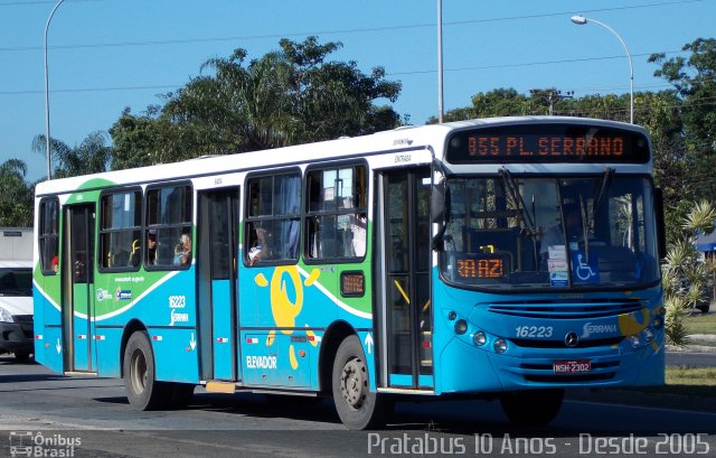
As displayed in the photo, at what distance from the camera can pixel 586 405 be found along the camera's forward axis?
16.5m

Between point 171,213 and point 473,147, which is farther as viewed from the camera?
point 171,213

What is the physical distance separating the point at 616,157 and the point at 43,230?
10370 millimetres

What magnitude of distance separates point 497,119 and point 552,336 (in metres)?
2.26

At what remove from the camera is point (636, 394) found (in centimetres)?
1669

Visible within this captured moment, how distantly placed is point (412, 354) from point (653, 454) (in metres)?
2.62

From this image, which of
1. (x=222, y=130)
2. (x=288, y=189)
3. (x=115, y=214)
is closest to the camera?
(x=288, y=189)

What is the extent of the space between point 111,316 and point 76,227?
185cm

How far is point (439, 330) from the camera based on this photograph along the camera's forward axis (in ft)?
40.2

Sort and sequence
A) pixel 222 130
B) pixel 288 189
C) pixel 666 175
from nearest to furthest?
pixel 288 189, pixel 222 130, pixel 666 175

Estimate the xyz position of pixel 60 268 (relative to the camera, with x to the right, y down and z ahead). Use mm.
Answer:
(-4524, 596, 19281)

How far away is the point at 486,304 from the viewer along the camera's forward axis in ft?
39.8

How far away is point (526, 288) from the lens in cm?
1216

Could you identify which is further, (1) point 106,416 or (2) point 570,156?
(1) point 106,416

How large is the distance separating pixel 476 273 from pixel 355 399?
7.22 ft

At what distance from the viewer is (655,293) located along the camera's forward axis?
1277 centimetres

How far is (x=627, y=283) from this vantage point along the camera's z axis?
12586mm

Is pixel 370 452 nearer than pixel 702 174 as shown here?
Yes

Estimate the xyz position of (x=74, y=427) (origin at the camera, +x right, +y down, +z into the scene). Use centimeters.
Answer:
(-318, 222, 1421)

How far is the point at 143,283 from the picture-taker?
57.1 feet

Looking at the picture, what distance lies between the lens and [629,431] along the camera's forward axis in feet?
43.6

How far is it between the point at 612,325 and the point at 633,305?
0.35 meters

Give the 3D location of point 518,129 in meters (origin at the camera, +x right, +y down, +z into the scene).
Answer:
(1.61, -1.00, 12.69)
